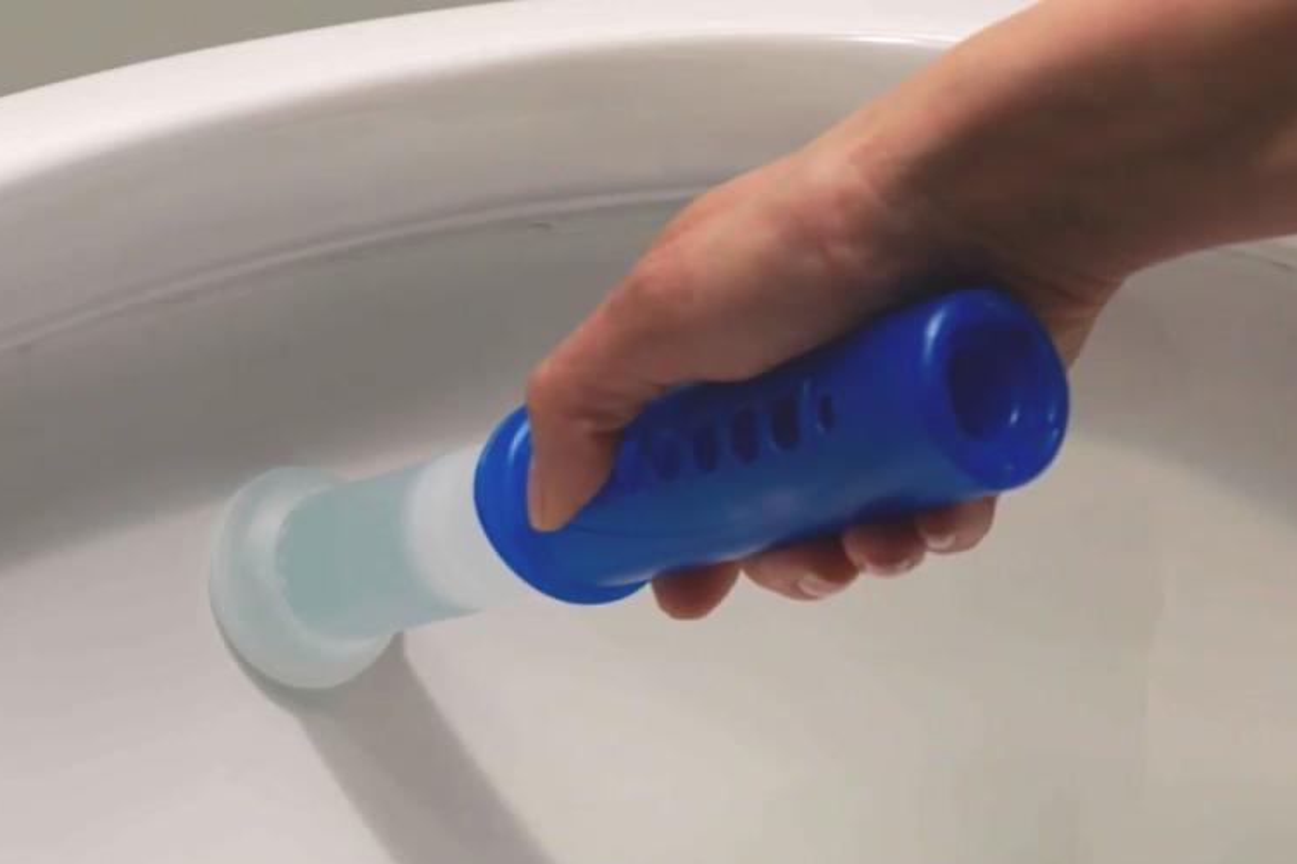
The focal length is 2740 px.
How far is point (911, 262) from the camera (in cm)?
48.9
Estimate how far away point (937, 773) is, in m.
0.70
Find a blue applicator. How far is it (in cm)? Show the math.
Pixel: (659, 488)
Edge pixels: (218, 606), (1059, 371)
Size in pixels = √((1059 - 218)² + (606 - 371)²) = 873 px
Real size ≈ 16.5 cm
Depth = focal length × real size / size in pixels = 2740 × 16.5 / 873 = 51.8 cm
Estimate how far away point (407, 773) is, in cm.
67.4
